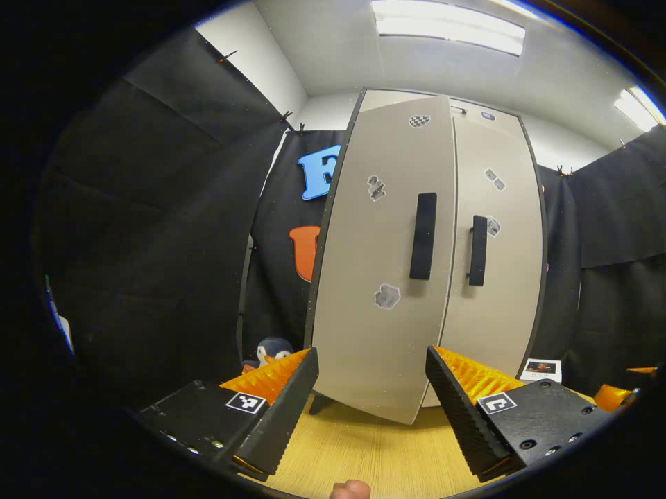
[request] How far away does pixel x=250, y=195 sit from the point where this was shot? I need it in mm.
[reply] Approximately 1030 mm.
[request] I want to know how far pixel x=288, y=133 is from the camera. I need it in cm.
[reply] Estimated at 122 cm.
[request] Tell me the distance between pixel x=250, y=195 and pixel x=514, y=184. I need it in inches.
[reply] Roughly 42 in in a straight line.
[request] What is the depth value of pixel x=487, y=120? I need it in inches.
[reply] Its depth is about 17 in.
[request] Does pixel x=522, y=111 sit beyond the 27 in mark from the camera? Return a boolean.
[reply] True
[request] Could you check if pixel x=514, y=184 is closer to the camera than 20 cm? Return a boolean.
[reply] False
